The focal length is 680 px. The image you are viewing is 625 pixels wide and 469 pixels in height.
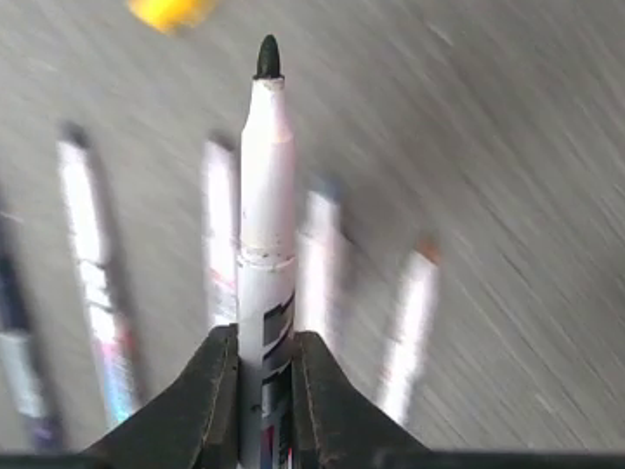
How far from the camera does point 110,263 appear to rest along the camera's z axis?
0.738ft

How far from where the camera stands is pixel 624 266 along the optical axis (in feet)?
0.732

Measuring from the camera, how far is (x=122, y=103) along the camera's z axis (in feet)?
0.706

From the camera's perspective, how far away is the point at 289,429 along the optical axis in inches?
4.86

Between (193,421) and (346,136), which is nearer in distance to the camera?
(193,421)

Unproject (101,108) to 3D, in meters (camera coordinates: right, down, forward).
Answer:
(-0.067, -0.040, 0.216)

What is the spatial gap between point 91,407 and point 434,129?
0.151m

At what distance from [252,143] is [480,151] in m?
0.120

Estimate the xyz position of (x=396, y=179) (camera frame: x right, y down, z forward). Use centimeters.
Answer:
(2.6, -1.7, 21.9)

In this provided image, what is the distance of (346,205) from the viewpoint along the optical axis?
0.724 ft

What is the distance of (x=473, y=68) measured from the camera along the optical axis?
0.212 metres

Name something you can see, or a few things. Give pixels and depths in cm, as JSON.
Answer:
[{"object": "uncapped pen", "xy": [264, 237], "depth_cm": 11.5}]

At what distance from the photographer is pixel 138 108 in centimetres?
21.5

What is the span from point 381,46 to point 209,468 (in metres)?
0.163

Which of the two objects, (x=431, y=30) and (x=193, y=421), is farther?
(x=431, y=30)

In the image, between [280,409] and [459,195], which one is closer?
[280,409]

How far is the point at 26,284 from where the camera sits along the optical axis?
0.228 m

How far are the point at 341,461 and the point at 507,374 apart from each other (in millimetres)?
169
